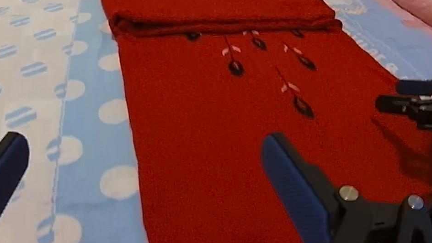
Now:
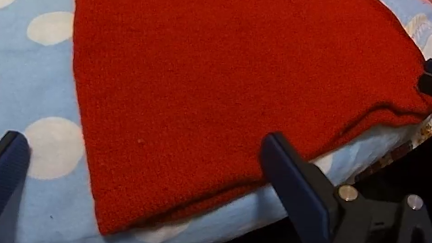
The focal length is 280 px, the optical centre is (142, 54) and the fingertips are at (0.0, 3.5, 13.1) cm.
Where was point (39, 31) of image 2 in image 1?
[110, 187]
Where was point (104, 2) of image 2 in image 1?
[159, 155]
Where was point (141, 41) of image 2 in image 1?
[193, 194]
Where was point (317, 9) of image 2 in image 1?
[342, 123]
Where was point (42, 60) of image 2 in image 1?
[116, 212]
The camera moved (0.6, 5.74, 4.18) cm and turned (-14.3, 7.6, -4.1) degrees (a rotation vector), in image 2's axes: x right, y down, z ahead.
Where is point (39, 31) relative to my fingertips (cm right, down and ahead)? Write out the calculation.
Same point in image 1: (110, 187)
Lens distortion: too large to triangulate
Estimated depth ~ 15.5 cm
Right of the camera ~ -6.0 cm
Down from the camera ~ -1.3 cm
Offset = (right, down, depth) - fingertips = (-6.0, -1.3, 15.5) - (0.0, 3.5, 13.1) = (-6.0, -4.8, 2.4) cm
Would the fingertips close on that exact spot? no
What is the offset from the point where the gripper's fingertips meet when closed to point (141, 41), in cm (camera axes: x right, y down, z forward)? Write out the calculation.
Same point in image 1: (193, 194)
Lens distortion: too large to triangulate
Estimated depth ~ 15.0 cm
Right of the camera = (x - centre x) * depth / focal length = (141 - 142) * 15.0 / 280 = -0.1 cm
Down from the camera = (y - centre y) * depth / focal length = (41 - 54) * 15.0 / 280 = -0.7 cm
Offset = (right, down, depth) - fingertips = (-0.1, -0.7, 15.0) - (0.0, 3.5, 13.1) = (-0.1, -4.2, 1.9) cm
Would the fingertips close on that exact spot? no
